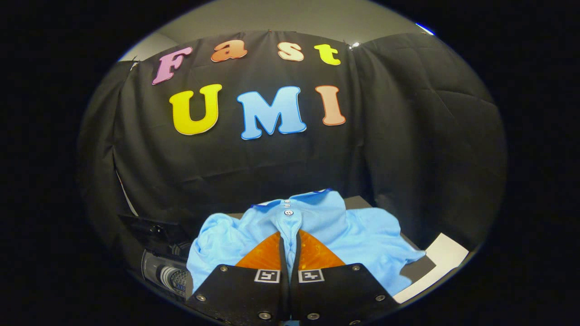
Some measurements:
**camera to the surface at (378,200) longer than camera to the surface at (211,138)?**
yes

**I want to know how far the surface at (231,157) is from the camera. Answer in centimeters. A rough figure will do.**
77

**depth from camera for the surface at (194,127)
Answer in centimeters. A rough figure will do.**
66

**The surface at (337,144) or the surface at (200,195): which one is farther away from the camera?**
surface at (337,144)

**What's the depth to the surface at (224,195)? Answer in centimeters. A rough figure will do.**
80

**What's the length of the vector from the surface at (224,195) to the surface at (211,138)? Answer in centimeters. A rough figure will do.**
38

